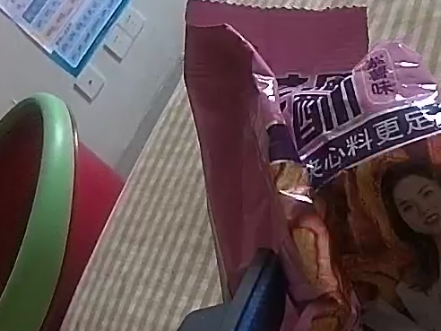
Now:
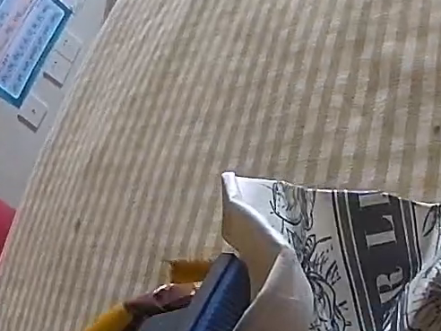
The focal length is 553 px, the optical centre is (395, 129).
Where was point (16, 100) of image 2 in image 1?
[74, 70]
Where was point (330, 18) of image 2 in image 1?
out of view
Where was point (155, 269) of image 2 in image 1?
hidden
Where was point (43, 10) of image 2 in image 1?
out of view
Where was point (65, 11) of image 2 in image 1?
out of view
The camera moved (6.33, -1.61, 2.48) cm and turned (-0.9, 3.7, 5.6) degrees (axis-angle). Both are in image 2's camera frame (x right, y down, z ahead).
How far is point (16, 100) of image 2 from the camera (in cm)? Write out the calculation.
In image 1: (74, 70)
Lens distortion: too large to triangulate
Estimated depth ≈ 147.6 cm
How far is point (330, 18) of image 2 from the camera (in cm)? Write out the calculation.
In image 1: out of view, so can't triangulate
Estimated depth ≈ 27.1 cm
